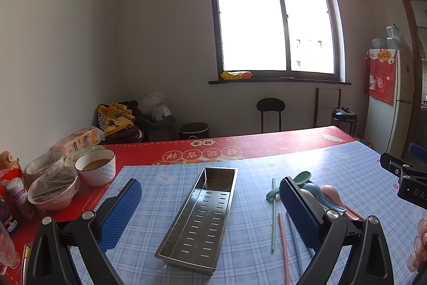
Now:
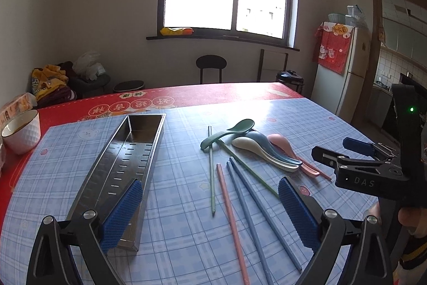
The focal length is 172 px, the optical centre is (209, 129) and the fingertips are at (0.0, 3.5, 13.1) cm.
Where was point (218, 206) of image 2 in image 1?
[277, 245]
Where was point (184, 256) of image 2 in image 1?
[247, 280]
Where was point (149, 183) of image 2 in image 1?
[225, 226]
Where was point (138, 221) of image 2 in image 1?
[216, 254]
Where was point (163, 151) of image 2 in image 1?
[235, 200]
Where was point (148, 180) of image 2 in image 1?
[226, 225]
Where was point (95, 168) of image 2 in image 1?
[182, 212]
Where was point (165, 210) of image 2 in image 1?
[237, 247]
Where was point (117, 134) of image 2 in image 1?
[197, 184]
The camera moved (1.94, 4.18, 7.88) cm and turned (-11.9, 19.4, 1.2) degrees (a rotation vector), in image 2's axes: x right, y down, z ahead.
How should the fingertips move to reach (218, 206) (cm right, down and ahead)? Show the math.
In image 1: (277, 245)
Lens distortion: too large to triangulate
Depth by eye ≈ 22.2 cm
Right of the camera ≈ 1.3 cm
Down from the camera ≈ 10.7 cm
Offset = (right, down, depth) - fingertips = (1.3, 10.7, 22.2) - (0.0, 3.5, 13.1) = (1.3, 7.2, 9.1) cm
Between the fingers? no
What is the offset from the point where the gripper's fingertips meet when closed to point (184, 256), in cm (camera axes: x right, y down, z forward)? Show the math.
In image 1: (247, 280)
Lens distortion: too large to triangulate
Depth by eye ≈ 15.6 cm
Right of the camera ≈ -2.8 cm
Down from the camera ≈ 14.5 cm
Offset = (right, down, depth) - fingertips = (-2.8, 14.5, 15.6) - (0.0, 3.5, 13.1) = (-2.8, 11.0, 2.5) cm
Between the fingers? no
